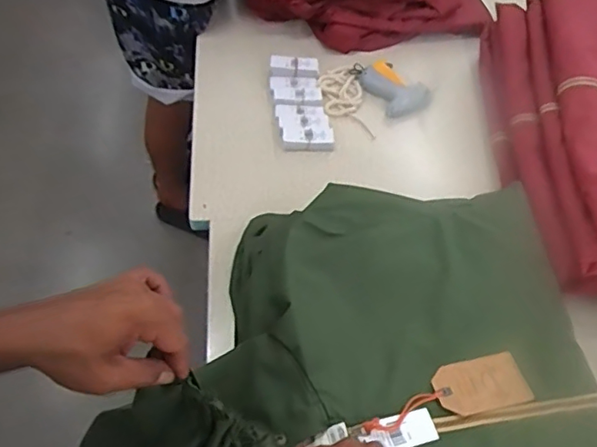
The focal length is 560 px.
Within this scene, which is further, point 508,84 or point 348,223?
point 508,84

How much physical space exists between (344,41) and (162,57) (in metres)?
0.344

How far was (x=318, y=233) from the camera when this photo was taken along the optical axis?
65.3 cm

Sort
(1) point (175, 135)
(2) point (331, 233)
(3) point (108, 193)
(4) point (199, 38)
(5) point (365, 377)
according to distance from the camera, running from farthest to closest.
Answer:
(3) point (108, 193) > (1) point (175, 135) > (4) point (199, 38) > (2) point (331, 233) > (5) point (365, 377)

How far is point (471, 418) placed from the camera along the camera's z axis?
1.805 feet

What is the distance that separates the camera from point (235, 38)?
1.048m

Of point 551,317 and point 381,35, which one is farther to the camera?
point 381,35

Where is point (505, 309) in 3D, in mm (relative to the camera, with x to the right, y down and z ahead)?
(237, 99, 624)

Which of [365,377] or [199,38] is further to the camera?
[199,38]

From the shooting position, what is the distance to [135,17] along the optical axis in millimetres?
1008

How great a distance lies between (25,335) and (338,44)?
790 millimetres

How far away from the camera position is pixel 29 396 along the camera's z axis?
4.498 ft

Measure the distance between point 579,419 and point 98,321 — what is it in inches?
18.12

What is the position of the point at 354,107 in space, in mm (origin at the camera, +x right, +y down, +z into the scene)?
(96, -199, 951)

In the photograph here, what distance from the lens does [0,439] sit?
1.347 metres

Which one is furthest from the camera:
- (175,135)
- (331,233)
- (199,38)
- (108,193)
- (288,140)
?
(108,193)

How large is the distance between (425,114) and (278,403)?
589 mm

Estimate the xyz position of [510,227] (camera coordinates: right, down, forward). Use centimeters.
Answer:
(25.5, 0.5, 65.5)

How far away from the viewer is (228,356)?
22.92 inches

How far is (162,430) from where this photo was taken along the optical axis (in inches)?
18.28

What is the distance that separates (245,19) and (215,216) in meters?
0.449

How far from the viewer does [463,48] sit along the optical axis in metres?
1.068

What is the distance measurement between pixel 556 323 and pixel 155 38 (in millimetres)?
827
